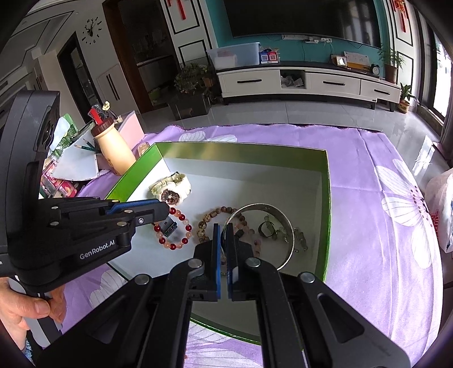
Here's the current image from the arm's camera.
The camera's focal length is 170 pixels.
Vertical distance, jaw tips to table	0.08 metres.
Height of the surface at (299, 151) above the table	0.07 metres.
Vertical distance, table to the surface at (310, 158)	0.06 metres.
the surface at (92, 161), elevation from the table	0.06 metres.
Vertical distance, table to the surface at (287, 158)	0.06 metres.
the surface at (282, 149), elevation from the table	0.07 metres.
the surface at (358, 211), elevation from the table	0.00 metres.
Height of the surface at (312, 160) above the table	0.06 metres.
